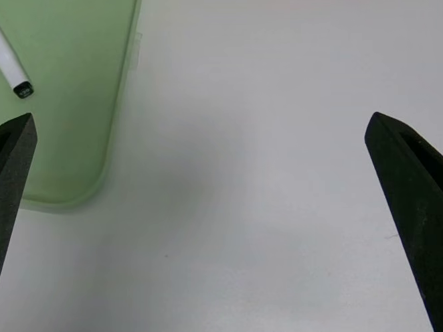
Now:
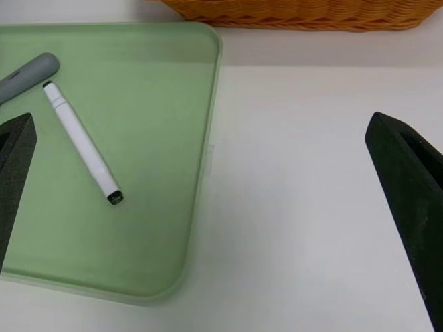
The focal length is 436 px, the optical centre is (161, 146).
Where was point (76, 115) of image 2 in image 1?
out of view
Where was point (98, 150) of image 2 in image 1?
[1, 32]
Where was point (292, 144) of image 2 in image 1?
[230, 37]
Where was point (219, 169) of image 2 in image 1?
[147, 62]
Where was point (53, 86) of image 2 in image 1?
out of view
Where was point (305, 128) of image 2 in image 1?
[246, 20]
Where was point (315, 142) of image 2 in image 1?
[255, 37]
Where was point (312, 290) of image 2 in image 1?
[240, 196]
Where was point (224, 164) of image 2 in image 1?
[152, 56]
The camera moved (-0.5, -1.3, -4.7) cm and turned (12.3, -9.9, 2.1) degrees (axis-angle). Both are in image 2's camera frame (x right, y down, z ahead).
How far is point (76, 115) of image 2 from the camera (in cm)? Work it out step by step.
Match in image 1: out of view, so can't triangulate
Estimated depth ≈ 42.3 cm
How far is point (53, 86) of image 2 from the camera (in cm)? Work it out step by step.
Match in image 1: out of view, so can't triangulate
Estimated depth ≈ 43.6 cm
